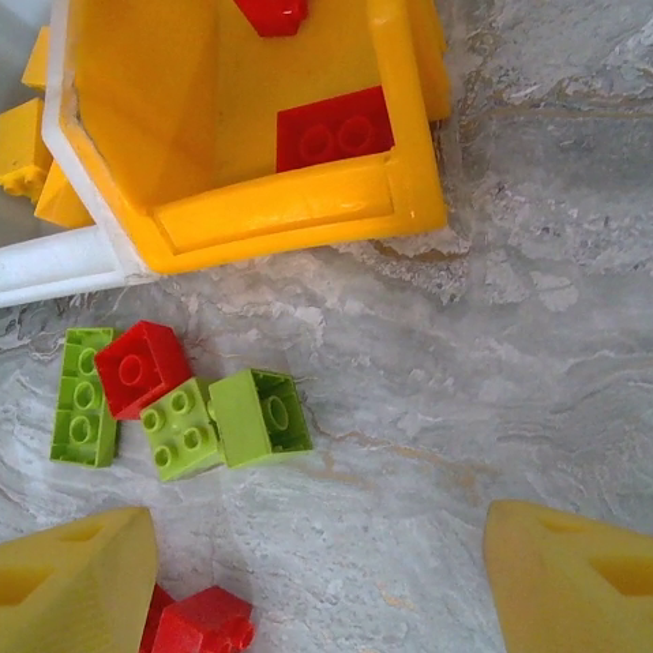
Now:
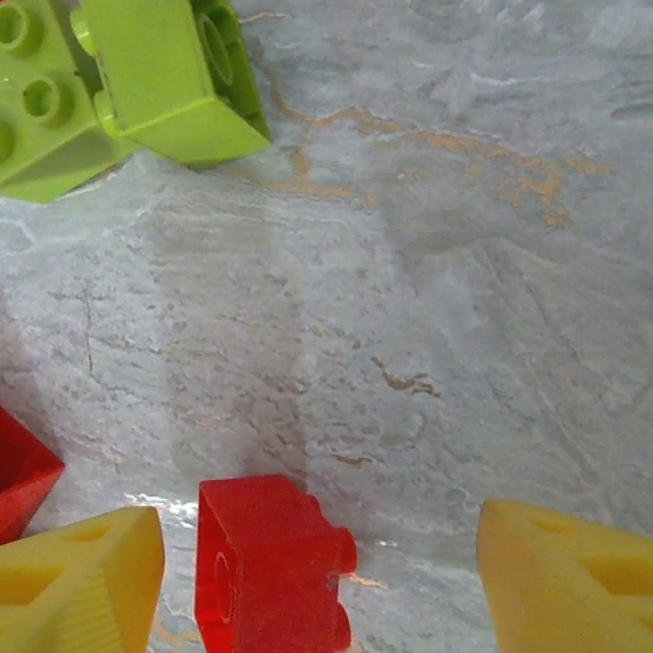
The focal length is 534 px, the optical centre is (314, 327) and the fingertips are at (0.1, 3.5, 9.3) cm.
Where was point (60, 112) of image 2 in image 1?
[201, 443]
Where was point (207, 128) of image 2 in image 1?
[272, 458]
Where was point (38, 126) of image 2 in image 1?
[190, 450]
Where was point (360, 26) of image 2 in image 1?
[357, 386]
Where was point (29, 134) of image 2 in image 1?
[185, 454]
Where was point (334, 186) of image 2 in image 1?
[347, 475]
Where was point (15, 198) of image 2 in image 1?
[176, 480]
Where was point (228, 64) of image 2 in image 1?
[285, 415]
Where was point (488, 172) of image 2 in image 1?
[432, 471]
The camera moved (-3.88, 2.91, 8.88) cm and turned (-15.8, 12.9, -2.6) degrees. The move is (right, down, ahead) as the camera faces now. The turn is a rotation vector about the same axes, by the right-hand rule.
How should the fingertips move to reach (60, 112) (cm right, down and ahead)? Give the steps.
Same point in image 1: (201, 443)
Lens distortion: small
With the camera's turn undone = (201, 443) rotated by (15.8, -12.9, 2.6) degrees = (68, 288)
Shift in y = 288 - 112 = 176 px
Pixels from centre = 288 - 327 = -39 px
Depth = (focal length · move down - pixels from centre · move ahead) / shift = (534 · 2.91 - (-39) · 8.88) / 176 = (1553.94 - (-346.32)) / 176 = 1900.26 / 176 = 10.8 cm
Right of the camera = (x - centre x) · depth / focal length = (60 - 314) · 10.8 / 534 = -5.1 cm
Down from the camera = (y - centre y) · depth / focal length = (112 - 327) · 10.8 / 534 = -4.3 cm
From the fingertips = (right, down, depth) - fingertips = (-5.1, -4.3, 10.8) - (0.1, 3.5, 9.3) = (-5.2, -7.8, 1.5) cm
If I closed now, would that point be between the fingertips? no
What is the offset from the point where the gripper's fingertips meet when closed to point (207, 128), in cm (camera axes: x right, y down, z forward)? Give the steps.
Same point in image 1: (272, 458)
Lens distortion: small
With the camera's turn undone = (272, 458) rotated by (15.8, -12.9, 2.6) degrees = (146, 305)
Shift in y = 305 - 128 = 177 px
Pixels from centre = 305 - 327 = -22 px
Depth = (focal length · move down - pixels from centre · move ahead) / shift = (534 · 2.91 - (-22) · 8.88) / 177 = (1553.94 - (-195.36)) / 177 = 1749.3 / 177 = 9.9 cm
Right of the camera = (x - centre x) · depth / focal length = (207 - 314) · 9.9 / 534 = -2.0 cm
Down from the camera = (y - centre y) · depth / focal length = (128 - 327) · 9.9 / 534 = -3.7 cm
From the fingertips = (right, down, depth) - fingertips = (-2.0, -3.7, 9.9) - (0.1, 3.5, 9.3) = (-2.1, -7.2, 0.6) cm
If I closed now, would that point be between the fingertips? no
